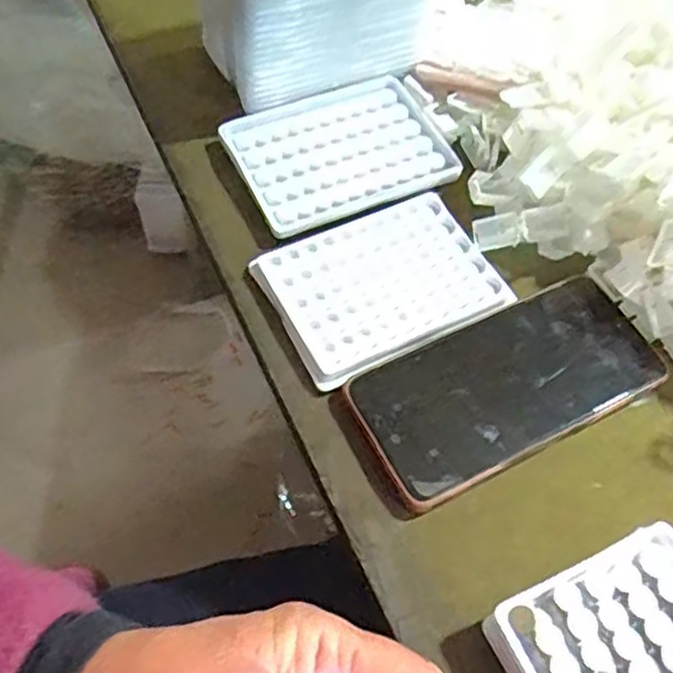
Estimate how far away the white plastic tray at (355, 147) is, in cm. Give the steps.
Opposite edges: (244, 181), (430, 118)
Actual size ≈ 12.4 cm
Size in the image = √((430 - 244)² + (181 - 118)²) = 196 px
Focal length ≈ 710 px
Depth = focal length · actual size / size in the image = 710 · 12.4 / 196 = 44.9 cm
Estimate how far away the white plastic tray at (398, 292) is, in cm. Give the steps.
Opposite edges: (287, 334), (476, 245)
Actual size ≈ 11.8 cm
Size in the image = √((476 - 287)² + (334 - 245)²) = 209 px
Depth = focal length · actual size / size in the image = 710 · 11.8 / 209 = 40.1 cm
